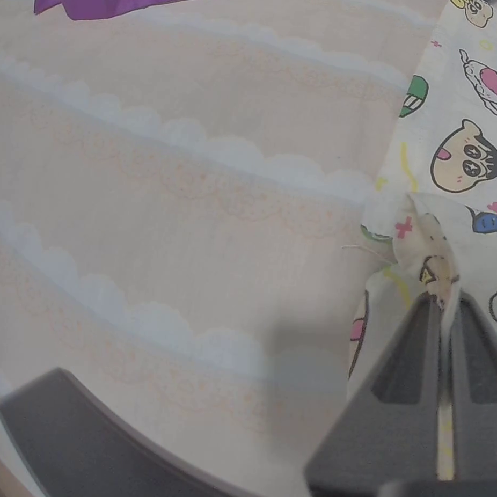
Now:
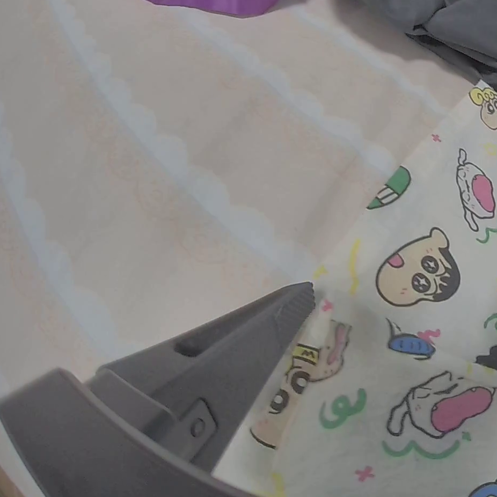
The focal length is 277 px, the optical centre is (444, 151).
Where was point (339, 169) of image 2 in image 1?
[359, 93]
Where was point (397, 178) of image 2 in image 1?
[416, 86]
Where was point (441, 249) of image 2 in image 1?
[477, 137]
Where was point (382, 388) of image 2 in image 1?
[479, 265]
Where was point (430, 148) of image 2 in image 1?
[434, 54]
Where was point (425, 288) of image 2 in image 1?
[477, 171]
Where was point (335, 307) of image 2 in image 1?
[409, 210]
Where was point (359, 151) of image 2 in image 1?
[370, 72]
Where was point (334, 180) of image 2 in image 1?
[359, 103]
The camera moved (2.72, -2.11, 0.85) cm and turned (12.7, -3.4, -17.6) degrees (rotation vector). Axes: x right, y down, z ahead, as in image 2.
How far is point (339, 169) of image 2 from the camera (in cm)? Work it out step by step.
Match in image 1: (359, 93)
Lens distortion: small
Without the rotation = (359, 93) rotated by (-12.7, 3.4, 17.6) degrees = (390, 135)
Shift in x = 390 − 339 = 51 px
Pixels from centre = 390 − 444 = -54 px
Depth = (focal length × move right − pixels from centre × move ahead) ÷ shift = (277 × 2.72 − (-54) × 0.85) ÷ 51 = (753.44 − (-45.9)) ÷ 51 = 799.34 ÷ 51 = 15.7 cm
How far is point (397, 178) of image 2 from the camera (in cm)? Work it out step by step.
Match in image 1: (416, 86)
Lens distortion: small
Without the rotation = (416, 86) rotated by (-12.7, 3.4, 17.6) degrees = (444, 145)
Shift in x = 444 − 397 = 47 px
Pixels from centre = 444 − 444 = 0 px
Depth = (focal length × move right − pixels from centre × move ahead) ÷ shift = (277 × 2.72 − 0 × 0.85) ÷ 47 = (753.44 − 0) ÷ 47 = 753.44 ÷ 47 = 16.0 cm
